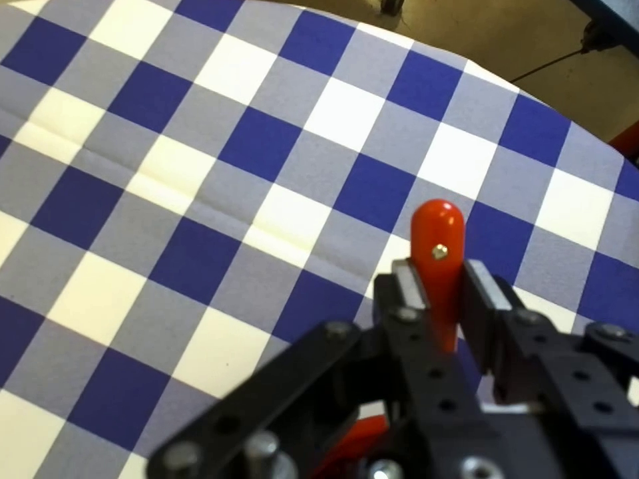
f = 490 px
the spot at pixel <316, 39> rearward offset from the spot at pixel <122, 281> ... 4.9 cm
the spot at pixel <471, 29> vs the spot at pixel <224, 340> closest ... The spot at pixel <224, 340>
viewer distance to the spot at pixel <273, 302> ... 29.6 cm
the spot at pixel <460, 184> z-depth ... 31.6 cm
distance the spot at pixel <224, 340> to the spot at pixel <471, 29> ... 105.2 cm
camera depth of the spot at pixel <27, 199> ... 31.7 cm
